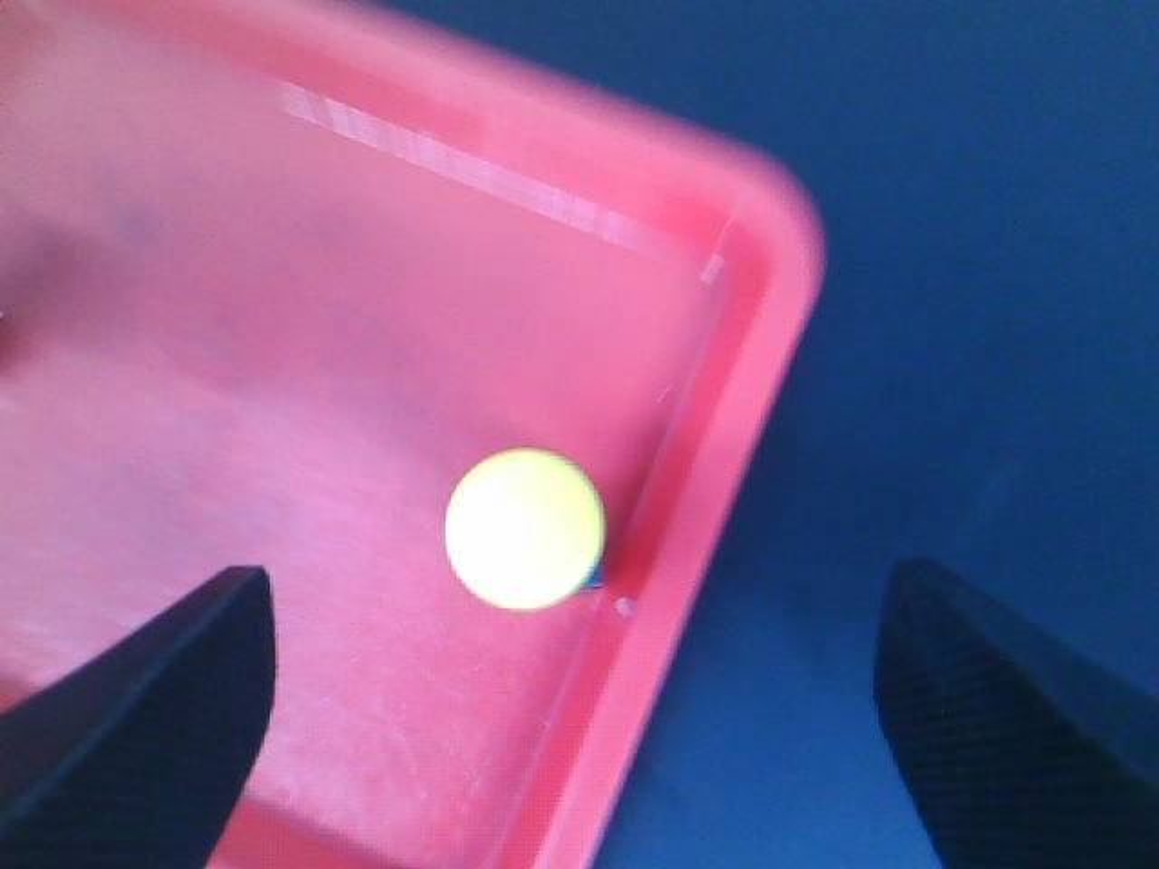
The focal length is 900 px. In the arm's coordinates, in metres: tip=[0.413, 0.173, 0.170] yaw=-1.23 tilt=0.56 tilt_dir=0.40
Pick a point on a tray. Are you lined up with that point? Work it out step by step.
Tray: pixel (332, 254)
Where the gripper would land: (584, 601)
Gap right in the image ~ -0.097 m
Gap up in the image ~ 0.126 m
Image right, in the arm's axes = (cos(yaw), sin(yaw)) = (cos(-1.23), sin(-1.23)) = (0.334, -0.942)
Image up, in the arm's axes = (-sin(yaw), cos(yaw)) = (0.942, 0.334)
Move = gap right * image right + gap up * image up = -0.097 * (0.334, -0.942) + 0.126 * (0.942, 0.334) = (0.086, 0.133) m
New position = tip + move = (0.413, 0.173) + (0.086, 0.133) = (0.499, 0.306) m
Length of the move = sqrt(0.086**2 + 0.133**2) = 0.158 m
Lined up (within 0.02 m)? 0.158 >= 0.02, so no
